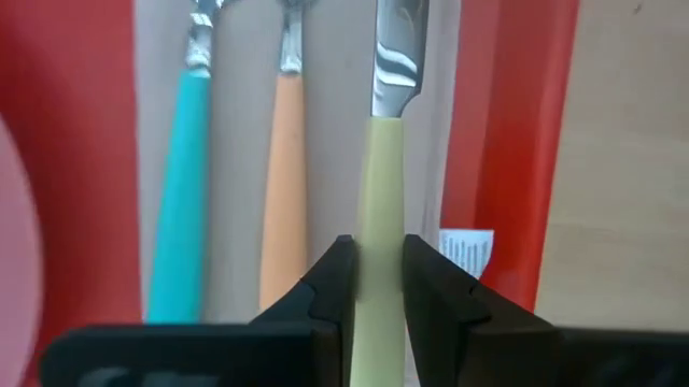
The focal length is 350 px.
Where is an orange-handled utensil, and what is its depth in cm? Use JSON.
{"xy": [281, 182], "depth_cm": 13.6}
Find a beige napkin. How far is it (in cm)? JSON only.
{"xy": [329, 140], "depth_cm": 13.9}
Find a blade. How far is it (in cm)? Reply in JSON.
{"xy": [393, 54], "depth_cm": 11.1}
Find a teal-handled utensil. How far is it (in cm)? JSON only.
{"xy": [178, 182], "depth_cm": 13.0}
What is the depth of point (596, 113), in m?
0.157
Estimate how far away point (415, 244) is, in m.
0.094
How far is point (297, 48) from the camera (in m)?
0.132
